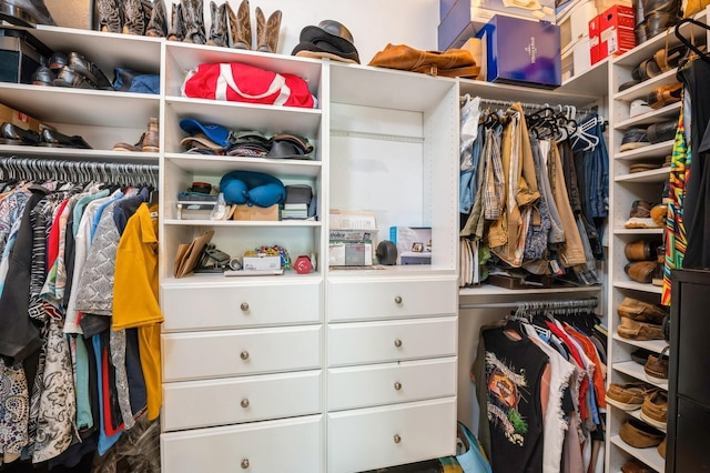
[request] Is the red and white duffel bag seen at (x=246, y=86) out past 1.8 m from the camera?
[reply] No.
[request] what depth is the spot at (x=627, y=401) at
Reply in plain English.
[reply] The z-distance from the camera to the spot at (x=627, y=401) is 1.30 m.
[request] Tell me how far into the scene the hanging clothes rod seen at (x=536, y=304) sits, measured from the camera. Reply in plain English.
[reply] The camera is separated from the hanging clothes rod seen at (x=536, y=304) by 1.69 m.
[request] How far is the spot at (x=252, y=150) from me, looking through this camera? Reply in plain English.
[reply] The estimated depth of the spot at (x=252, y=150) from the camera is 1.42 m.
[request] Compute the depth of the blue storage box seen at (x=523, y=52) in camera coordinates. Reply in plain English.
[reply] The distance from the camera to the blue storage box seen at (x=523, y=52) comes out to 1.53 m.
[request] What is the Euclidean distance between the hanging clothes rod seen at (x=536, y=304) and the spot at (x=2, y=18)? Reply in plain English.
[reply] The estimated distance from the spot at (x=2, y=18) to the hanging clothes rod seen at (x=536, y=304) is 2.37 m.
